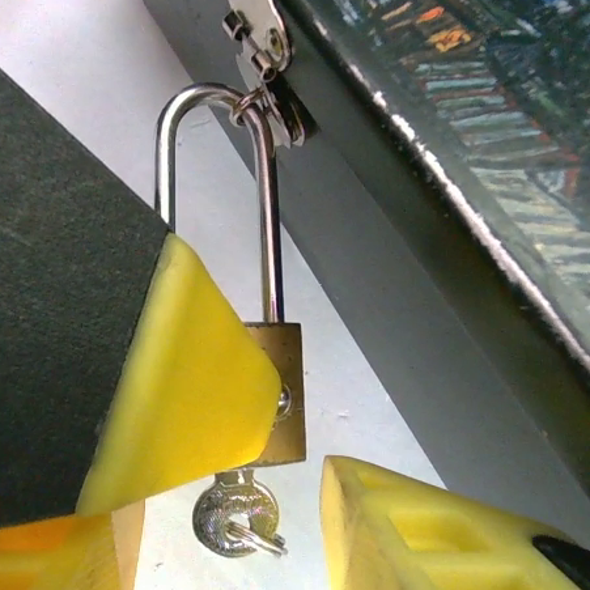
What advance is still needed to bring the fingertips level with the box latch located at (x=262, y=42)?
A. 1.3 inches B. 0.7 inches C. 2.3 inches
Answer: A
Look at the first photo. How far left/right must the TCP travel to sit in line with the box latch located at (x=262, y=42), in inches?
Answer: right: 0.2 inches
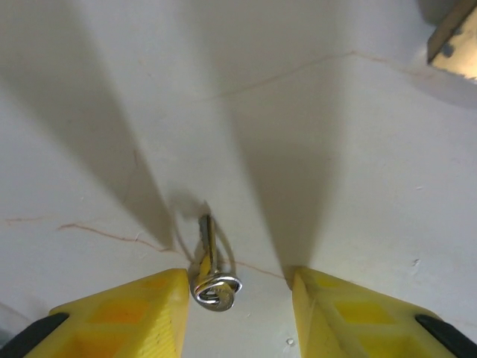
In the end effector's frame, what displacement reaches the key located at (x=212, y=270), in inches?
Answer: left: 0.4 inches, up: 0.2 inches, back: 0.0 inches
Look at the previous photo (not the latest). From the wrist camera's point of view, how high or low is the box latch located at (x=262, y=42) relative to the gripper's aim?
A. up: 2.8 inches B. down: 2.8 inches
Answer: A
